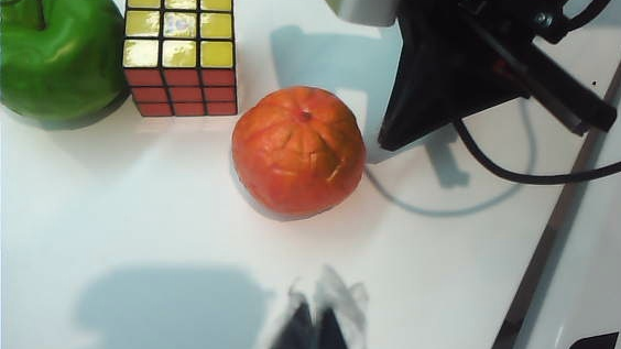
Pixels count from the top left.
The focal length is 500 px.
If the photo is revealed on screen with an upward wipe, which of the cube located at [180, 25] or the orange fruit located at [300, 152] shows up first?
the orange fruit
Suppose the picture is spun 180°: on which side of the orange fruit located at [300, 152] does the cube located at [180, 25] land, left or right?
right
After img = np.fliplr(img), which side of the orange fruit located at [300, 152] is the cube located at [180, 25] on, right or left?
right
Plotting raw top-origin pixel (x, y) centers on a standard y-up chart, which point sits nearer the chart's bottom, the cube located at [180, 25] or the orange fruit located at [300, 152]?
the cube
